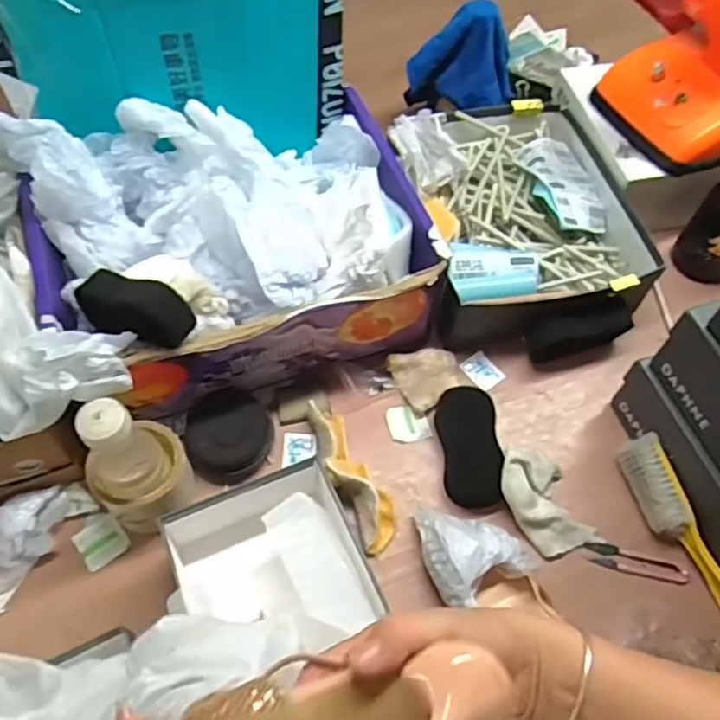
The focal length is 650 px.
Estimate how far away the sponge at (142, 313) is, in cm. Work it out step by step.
Edge pixels: (74, 292), (196, 323)
True size ≈ 11.8 cm
Apparent size = √((196 − 74)² + (323 − 292)²) = 126 px
Distance = focal length × true size ÷ apparent size = 650 × 11.8 ÷ 126 = 60.9 cm
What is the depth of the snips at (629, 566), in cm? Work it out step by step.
Edge pixels: (582, 547), (689, 577)
True size ≈ 11.3 cm
Apparent size = √((689 − 582)² + (577 − 547)²) = 111 px
Distance = focal length × true size ÷ apparent size = 650 × 11.3 ÷ 111 = 66.2 cm
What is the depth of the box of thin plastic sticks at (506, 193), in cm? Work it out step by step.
Edge pixels: (551, 108), (550, 360)
True size ≈ 32.1 cm
Apparent size = √((551 − 550)² + (360 − 108)²) = 252 px
Distance = focal length × true size ÷ apparent size = 650 × 32.1 ÷ 252 = 82.8 cm
